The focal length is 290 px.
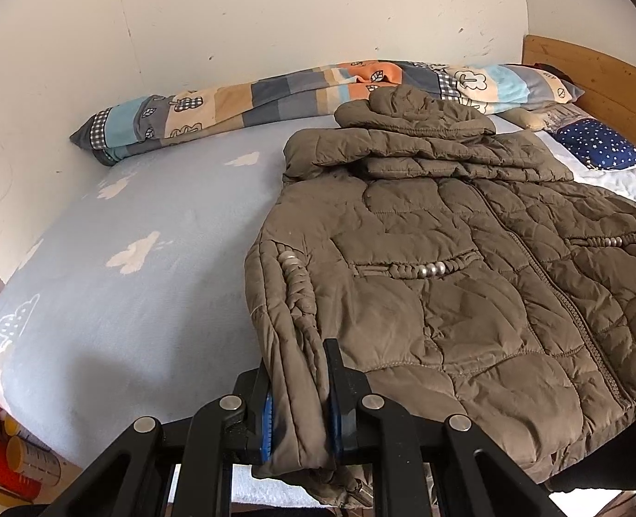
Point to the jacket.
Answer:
[456,288]

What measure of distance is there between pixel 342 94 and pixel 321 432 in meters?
0.819

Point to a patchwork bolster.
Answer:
(257, 99)

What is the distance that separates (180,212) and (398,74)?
71.9 cm

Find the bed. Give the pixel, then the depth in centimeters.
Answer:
[118, 288], 29.4 centimeters

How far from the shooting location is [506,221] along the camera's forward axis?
261 millimetres

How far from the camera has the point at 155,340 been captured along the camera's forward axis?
234 millimetres

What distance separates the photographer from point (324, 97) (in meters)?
0.708

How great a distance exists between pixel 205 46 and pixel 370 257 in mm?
1244

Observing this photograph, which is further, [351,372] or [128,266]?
[128,266]

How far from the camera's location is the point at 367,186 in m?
0.331

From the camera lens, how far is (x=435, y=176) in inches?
12.93

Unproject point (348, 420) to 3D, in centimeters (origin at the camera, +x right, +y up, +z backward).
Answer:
(0.9, -4.4, -6.9)

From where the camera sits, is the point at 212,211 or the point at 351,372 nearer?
the point at 351,372

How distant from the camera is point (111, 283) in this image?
303 mm

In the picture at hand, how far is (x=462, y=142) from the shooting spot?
1.120 ft

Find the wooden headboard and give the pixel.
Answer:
(600, 80)

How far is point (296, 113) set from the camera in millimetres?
734

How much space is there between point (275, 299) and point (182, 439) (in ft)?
0.243

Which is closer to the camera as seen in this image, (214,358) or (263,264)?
(263,264)

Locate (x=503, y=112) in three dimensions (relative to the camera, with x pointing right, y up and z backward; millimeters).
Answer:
(640, 507, -728)
